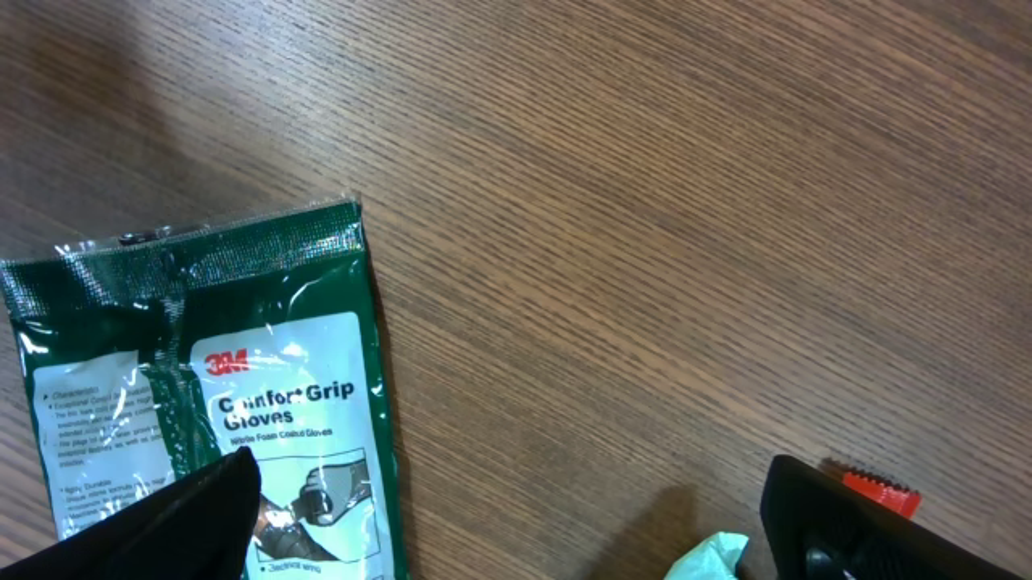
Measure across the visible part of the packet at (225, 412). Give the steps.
True size ≈ 13.1 cm
Opposite edges: (38, 442), (385, 387)
Size in the image = √((385 − 38)² + (442 − 387)²) = 351 px
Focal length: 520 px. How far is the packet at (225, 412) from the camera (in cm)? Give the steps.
Depth = focal length × true size ÷ size in the image = 520 × 13.1 ÷ 351 = 19.4 cm
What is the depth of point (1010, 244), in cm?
17.6
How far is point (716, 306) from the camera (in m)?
0.184
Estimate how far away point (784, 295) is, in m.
0.182
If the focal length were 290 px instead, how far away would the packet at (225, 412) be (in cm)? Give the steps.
Depth = focal length × true size ÷ size in the image = 290 × 13.1 ÷ 351 = 10.8 cm
